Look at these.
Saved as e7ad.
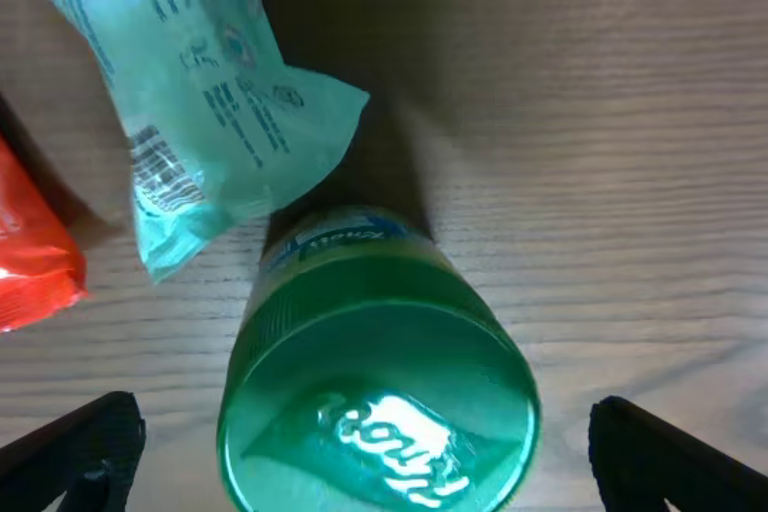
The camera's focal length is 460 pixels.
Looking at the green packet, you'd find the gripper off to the right in this shot.
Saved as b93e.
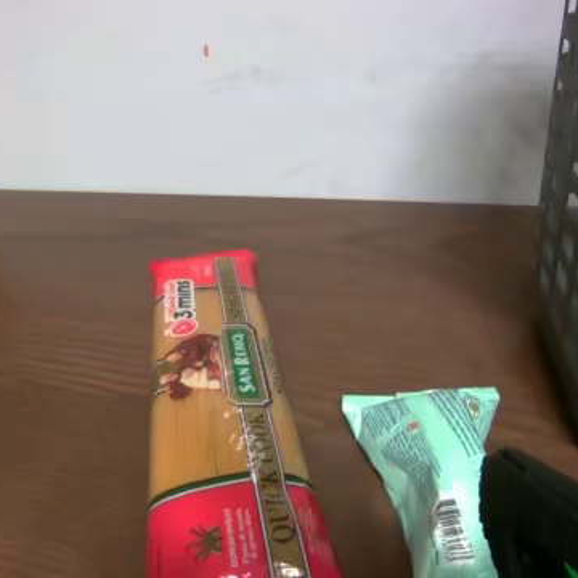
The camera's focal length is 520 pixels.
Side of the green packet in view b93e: right.
